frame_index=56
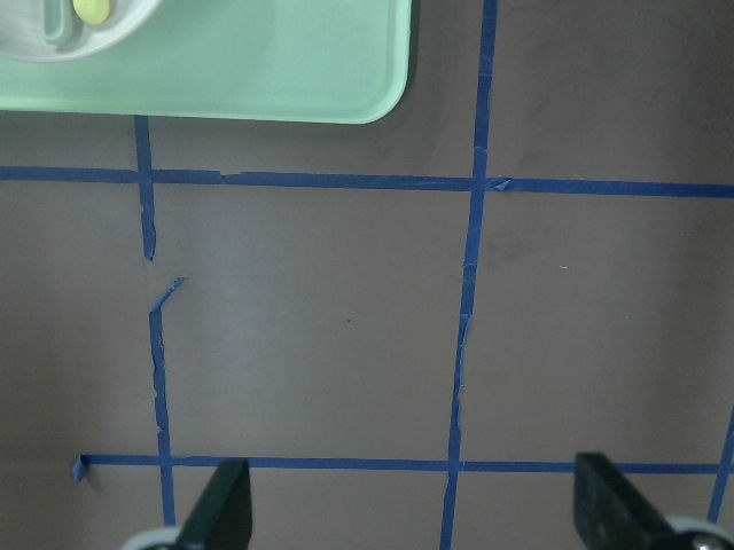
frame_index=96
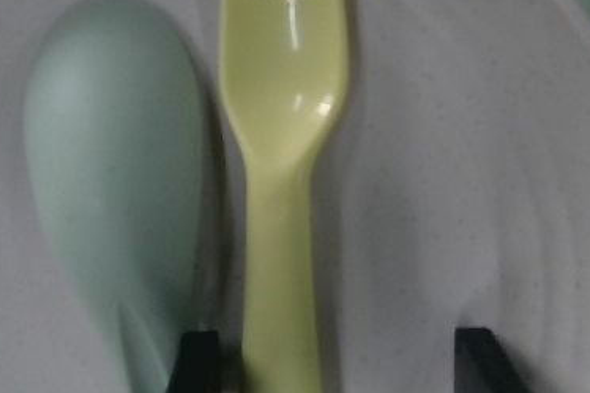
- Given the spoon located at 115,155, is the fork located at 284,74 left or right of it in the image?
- Right
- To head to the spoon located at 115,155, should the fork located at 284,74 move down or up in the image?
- Down
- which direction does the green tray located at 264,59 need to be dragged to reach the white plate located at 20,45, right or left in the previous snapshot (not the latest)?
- Left
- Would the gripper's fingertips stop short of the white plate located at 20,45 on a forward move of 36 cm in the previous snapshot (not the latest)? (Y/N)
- N
